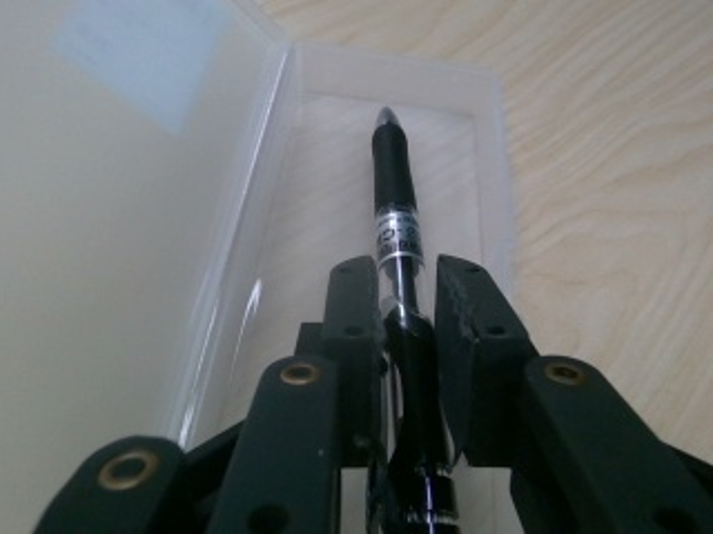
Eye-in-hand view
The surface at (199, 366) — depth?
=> 114 mm
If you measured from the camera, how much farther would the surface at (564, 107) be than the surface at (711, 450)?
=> 65 mm
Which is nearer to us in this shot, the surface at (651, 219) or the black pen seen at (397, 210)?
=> the black pen seen at (397, 210)
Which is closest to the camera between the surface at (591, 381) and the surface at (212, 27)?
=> the surface at (591, 381)
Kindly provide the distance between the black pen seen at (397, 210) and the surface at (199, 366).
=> 60 mm
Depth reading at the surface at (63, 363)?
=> 90 mm
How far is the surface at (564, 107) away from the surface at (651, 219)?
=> 56 mm
